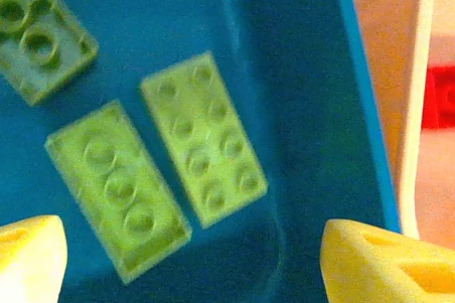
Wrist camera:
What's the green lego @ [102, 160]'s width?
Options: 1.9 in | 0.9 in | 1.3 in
1.3 in
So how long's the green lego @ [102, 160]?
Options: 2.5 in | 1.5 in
2.5 in
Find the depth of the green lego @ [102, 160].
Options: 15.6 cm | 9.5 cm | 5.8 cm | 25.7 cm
15.6 cm
